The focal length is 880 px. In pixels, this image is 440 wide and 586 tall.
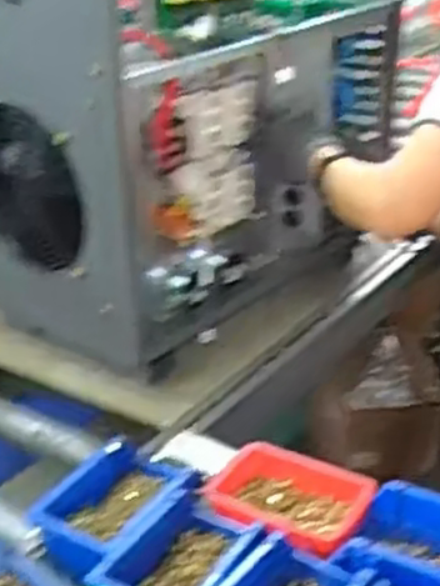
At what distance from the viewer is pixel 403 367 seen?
7.002ft

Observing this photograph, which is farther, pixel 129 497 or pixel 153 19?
pixel 153 19

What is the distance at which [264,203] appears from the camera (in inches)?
53.46

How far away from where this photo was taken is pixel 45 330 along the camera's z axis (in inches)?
50.50

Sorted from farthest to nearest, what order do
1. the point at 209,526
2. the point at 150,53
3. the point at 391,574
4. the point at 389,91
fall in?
the point at 389,91 → the point at 150,53 → the point at 209,526 → the point at 391,574

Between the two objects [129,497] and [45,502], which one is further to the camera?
[129,497]

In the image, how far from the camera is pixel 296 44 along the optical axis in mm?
1240

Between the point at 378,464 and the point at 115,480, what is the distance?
1.19 meters

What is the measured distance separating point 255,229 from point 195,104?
0.942ft

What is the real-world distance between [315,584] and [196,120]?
23.97 inches

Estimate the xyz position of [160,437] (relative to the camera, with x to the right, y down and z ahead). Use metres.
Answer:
(-0.073, 0.177, 1.064)

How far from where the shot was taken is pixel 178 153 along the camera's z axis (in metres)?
1.12

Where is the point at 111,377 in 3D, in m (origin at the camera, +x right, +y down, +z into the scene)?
(-0.150, 0.119, 1.224)

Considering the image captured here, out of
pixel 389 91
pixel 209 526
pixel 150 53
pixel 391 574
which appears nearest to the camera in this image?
pixel 391 574

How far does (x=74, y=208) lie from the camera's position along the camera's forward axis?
3.503 feet

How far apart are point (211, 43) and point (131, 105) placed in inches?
5.10

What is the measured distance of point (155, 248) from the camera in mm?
1182

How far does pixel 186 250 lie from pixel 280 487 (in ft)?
1.34

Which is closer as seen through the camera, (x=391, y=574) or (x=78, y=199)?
(x=391, y=574)

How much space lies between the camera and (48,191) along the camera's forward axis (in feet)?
3.55

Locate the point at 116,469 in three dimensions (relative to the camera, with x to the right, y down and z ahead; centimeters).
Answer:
(-10.6, 18.0, 88.8)

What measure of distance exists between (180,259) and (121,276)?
13.7cm

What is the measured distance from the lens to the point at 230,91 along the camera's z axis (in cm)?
115.6
